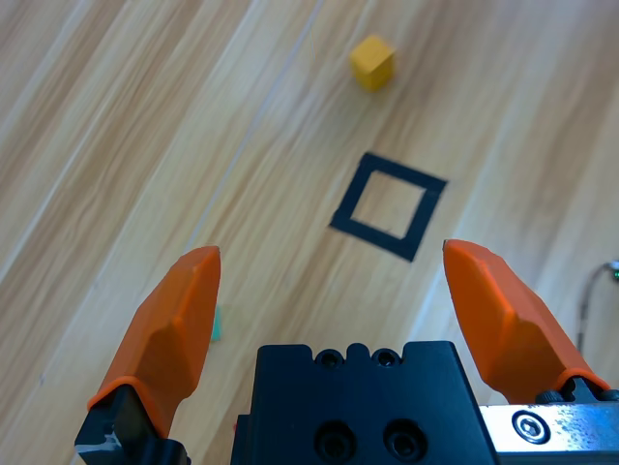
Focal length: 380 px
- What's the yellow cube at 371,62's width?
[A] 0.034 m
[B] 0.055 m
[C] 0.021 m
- B
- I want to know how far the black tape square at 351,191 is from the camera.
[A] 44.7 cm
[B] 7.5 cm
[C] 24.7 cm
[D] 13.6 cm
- A
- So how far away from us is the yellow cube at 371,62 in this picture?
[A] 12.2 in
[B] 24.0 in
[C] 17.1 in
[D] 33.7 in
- C
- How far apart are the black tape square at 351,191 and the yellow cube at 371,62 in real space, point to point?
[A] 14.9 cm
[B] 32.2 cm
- A
